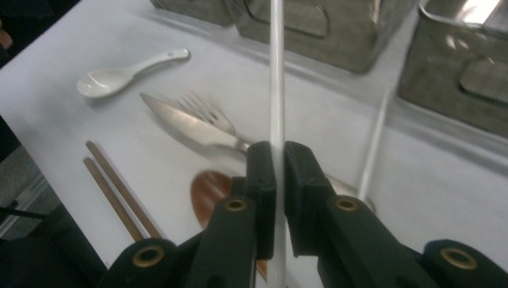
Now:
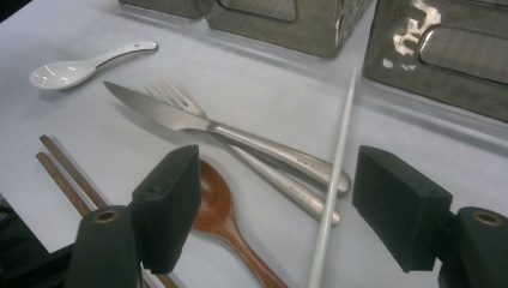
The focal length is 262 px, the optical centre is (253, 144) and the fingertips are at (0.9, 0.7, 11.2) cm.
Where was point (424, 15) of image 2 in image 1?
[464, 43]
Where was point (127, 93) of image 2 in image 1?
[161, 105]
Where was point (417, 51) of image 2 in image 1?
[456, 77]
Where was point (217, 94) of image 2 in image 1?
[246, 107]
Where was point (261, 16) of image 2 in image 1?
[291, 29]
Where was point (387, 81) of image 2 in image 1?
[422, 102]
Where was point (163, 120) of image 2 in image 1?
[194, 135]
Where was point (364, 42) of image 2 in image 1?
[401, 57]
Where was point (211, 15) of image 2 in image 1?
[241, 23]
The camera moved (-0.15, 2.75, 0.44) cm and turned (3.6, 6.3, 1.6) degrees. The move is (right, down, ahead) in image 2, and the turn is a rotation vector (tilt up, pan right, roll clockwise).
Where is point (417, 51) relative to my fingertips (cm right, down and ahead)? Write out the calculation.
Match in image 1: (456, 77)
Lens distortion: small
Corrected for the turn = (456, 77) rotated by (-3.6, -6.3, -1.6) degrees = (410, 94)
Disparity in y = 94 - 51 = 43 px
Pixels from centre = 94 - 144 = -50 px
Depth = (focal length * move down - pixels from centre * move ahead) / disparity = (262 * 2.75 - (-50) * 0.44) / 43 = (720.5 - (-22)) / 43 = 742.5 / 43 = 17.3 cm
Right of the camera ≈ 11.0 cm
Down from the camera ≈ -6.2 cm
Offset = (right, down, depth) - fingertips = (11.0, -6.2, 17.3) - (0.9, 0.7, 11.2) = (10.1, -6.9, 6.1) cm
Between the fingers? no
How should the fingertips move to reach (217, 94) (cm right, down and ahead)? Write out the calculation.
Match in image 1: (246, 107)
Lens distortion: small
Corrected for the turn = (246, 107) rotated by (-3.6, -6.3, -1.6) degrees = (216, 124)
Disparity in y = 124 - 94 = 30 px
Pixels from centre = 124 - 144 = -20 px
Depth = (focal length * move down - pixels from centre * move ahead) / disparity = (262 * 2.75 - (-20) * 0.44) / 30 = (720.5 - (-8.8)) / 30 = 729.3 / 30 = 24.3 cm
Right of the camera = (x - centre x) * depth / focal length = (217 - 253) * 24.3 / 262 = -3.3 cm
Down from the camera = (y - centre y) * depth / focal length = (94 - 144) * 24.3 / 262 = -4.6 cm
Offset = (right, down, depth) - fingertips = (-3.3, -4.6, 24.3) - (0.9, 0.7, 11.2) = (-4.2, -5.3, 13.1) cm
Between the fingers? no
